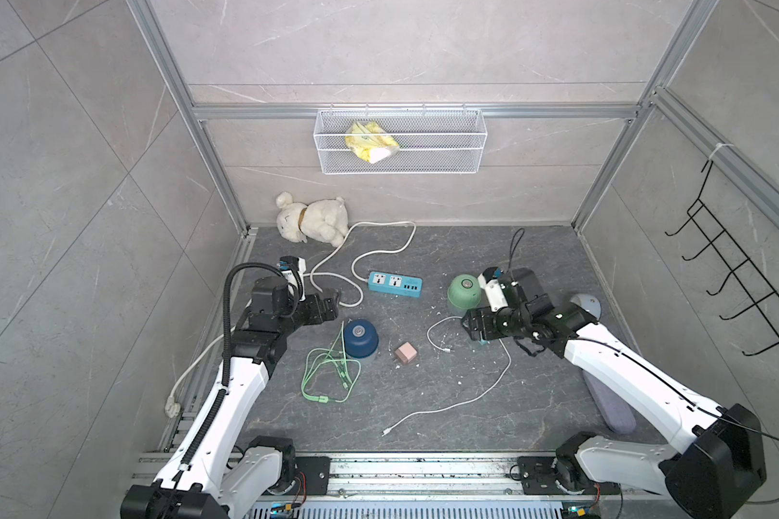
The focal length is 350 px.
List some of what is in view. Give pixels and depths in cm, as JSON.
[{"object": "thin white USB cable", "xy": [502, 344], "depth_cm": 94.6}, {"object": "cream plush toy", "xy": [330, 225], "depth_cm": 110.7}, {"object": "yellow crumpled bag", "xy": [370, 141], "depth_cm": 86.5}, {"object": "white wire mesh basket", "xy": [429, 136], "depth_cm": 92.8}]
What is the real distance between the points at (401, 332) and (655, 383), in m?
0.604
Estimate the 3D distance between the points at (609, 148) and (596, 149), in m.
0.038
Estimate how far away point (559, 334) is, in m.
0.558
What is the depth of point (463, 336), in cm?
96.5
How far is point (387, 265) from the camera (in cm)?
112.8
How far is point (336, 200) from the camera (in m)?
1.167
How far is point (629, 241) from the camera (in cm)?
103.1
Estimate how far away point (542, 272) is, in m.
1.110
